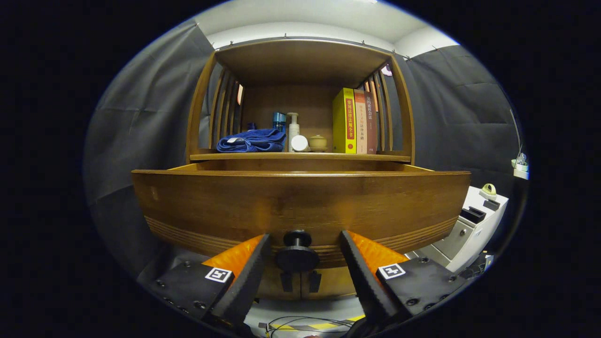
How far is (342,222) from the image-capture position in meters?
0.151

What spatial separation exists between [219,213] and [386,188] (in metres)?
0.181

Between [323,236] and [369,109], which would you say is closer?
[323,236]

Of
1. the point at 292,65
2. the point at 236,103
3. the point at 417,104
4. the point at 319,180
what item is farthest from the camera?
the point at 417,104

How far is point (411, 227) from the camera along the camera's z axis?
159mm

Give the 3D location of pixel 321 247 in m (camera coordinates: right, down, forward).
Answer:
(0.019, 0.094, 0.156)

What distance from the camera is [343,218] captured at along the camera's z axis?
150 millimetres

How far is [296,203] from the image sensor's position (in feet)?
0.475

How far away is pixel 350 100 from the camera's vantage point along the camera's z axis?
0.455 m

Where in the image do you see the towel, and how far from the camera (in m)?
(252, 141), 0.385 m

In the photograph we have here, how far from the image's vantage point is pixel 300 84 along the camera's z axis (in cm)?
59.0

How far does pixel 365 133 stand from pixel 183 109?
3.418 ft

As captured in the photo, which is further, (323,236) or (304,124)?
(304,124)

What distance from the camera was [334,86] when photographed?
1.944 feet

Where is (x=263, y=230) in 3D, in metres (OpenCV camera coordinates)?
(-0.043, 0.067, 0.150)

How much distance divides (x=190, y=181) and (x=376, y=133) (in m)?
0.542

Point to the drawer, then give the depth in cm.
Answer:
[301,202], 14.4 cm

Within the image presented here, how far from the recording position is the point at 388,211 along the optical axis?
0.496 ft

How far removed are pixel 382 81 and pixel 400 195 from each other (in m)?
0.497
